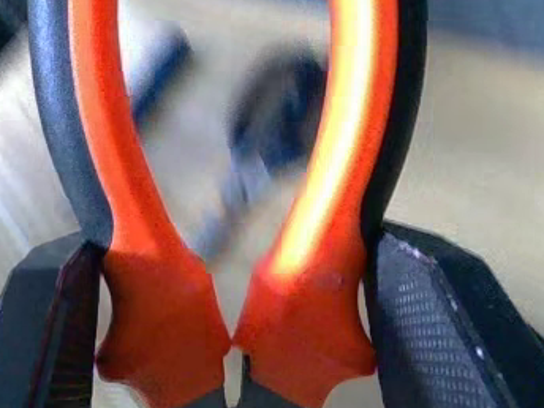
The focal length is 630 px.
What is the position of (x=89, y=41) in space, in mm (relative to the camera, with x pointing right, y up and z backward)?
(-24, 22, -80)

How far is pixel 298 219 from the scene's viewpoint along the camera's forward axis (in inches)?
3.48

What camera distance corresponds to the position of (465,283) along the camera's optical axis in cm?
7.5

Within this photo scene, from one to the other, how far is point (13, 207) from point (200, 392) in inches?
15.60

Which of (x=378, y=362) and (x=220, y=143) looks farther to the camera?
(x=220, y=143)

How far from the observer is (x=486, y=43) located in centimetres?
30.5

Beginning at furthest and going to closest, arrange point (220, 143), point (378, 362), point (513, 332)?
point (220, 143), point (378, 362), point (513, 332)

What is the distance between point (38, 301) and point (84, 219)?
17mm

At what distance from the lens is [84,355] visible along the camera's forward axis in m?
0.08

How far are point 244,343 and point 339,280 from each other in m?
0.02

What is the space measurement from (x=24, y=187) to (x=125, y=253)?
1.316ft

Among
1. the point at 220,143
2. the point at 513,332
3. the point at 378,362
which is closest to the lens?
the point at 513,332

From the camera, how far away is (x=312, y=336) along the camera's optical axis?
0.293 feet

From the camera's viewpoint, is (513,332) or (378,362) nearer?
(513,332)

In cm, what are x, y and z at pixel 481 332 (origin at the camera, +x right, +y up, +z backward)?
(2.2, -1.3, -6.9)

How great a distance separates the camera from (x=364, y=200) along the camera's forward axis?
0.09 m

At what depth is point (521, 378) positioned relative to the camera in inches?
2.59

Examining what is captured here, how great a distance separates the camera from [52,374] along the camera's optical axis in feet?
0.21

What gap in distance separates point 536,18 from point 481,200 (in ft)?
0.31

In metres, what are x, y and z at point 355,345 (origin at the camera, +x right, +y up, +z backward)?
(0.011, -0.020, -0.090)

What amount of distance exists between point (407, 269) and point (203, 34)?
1.255ft

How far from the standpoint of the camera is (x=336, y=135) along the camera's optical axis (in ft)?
0.28

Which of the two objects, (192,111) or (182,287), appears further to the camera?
(192,111)
